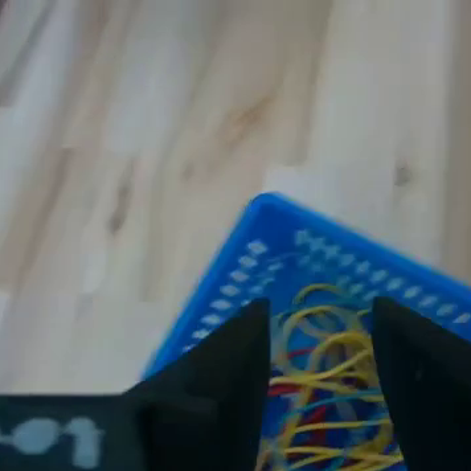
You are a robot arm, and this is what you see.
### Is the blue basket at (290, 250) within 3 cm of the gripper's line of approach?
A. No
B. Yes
B. Yes

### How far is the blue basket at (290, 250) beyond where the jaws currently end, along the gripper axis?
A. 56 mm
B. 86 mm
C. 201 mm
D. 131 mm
B. 86 mm

